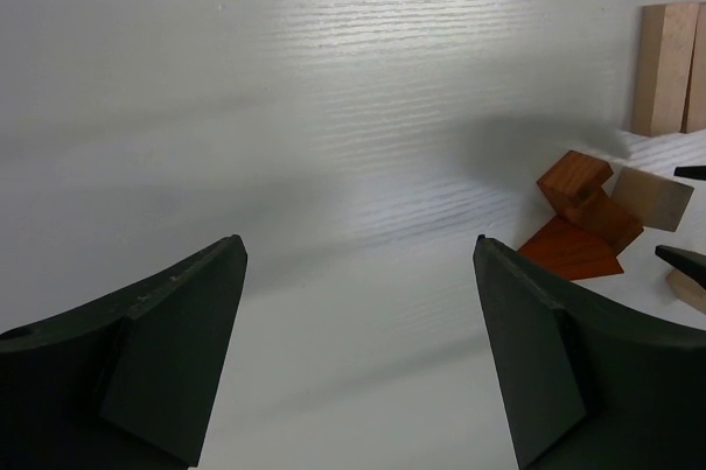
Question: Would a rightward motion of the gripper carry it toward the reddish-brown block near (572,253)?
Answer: Yes

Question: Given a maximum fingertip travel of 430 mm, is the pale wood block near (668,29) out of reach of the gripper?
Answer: No

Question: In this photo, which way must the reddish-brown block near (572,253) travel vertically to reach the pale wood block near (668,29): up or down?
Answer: up

